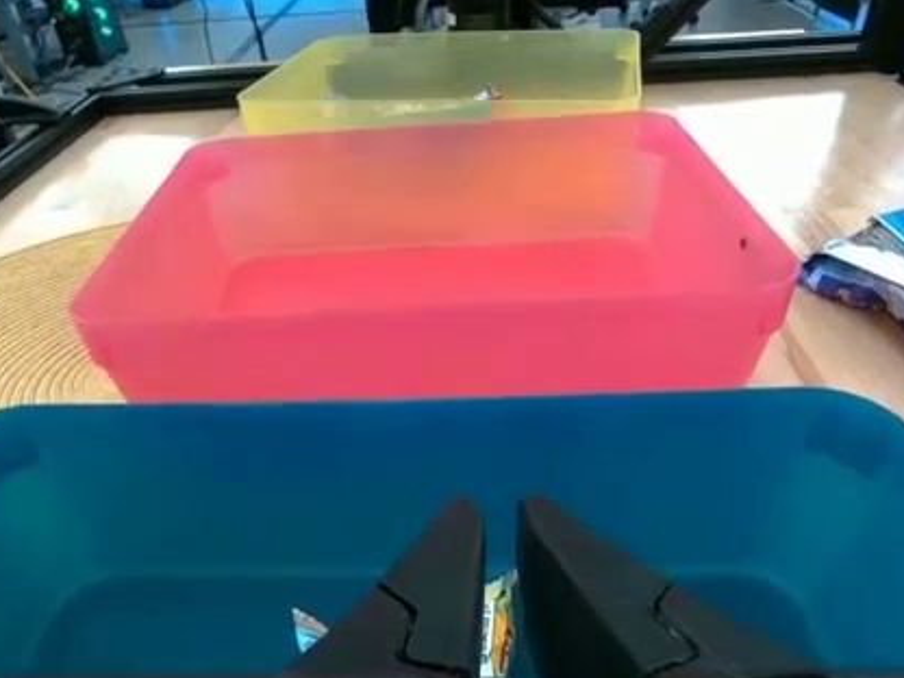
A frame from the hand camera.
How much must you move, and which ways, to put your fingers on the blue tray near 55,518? left by 12.6 cm, down by 5.5 cm, forward by 9.4 cm
